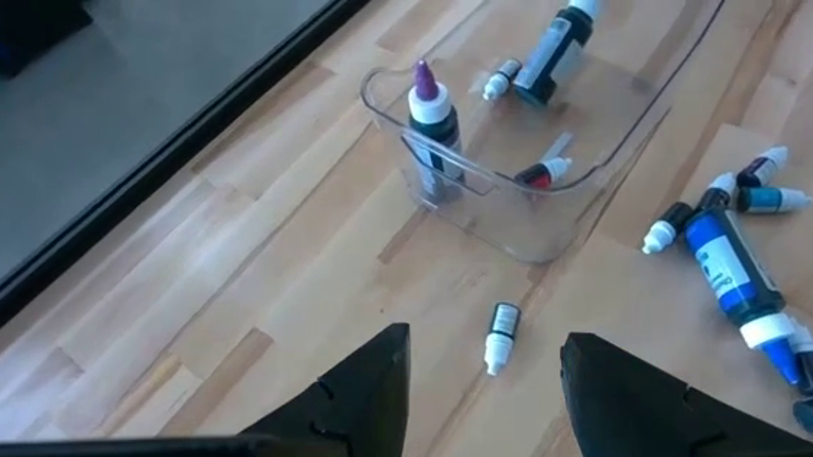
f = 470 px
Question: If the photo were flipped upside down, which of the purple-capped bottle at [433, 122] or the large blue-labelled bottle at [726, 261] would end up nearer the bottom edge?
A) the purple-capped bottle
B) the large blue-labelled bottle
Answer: A

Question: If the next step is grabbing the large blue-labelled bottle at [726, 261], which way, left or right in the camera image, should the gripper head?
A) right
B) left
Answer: A

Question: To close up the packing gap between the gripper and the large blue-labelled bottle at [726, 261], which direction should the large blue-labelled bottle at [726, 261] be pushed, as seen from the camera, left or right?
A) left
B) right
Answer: A

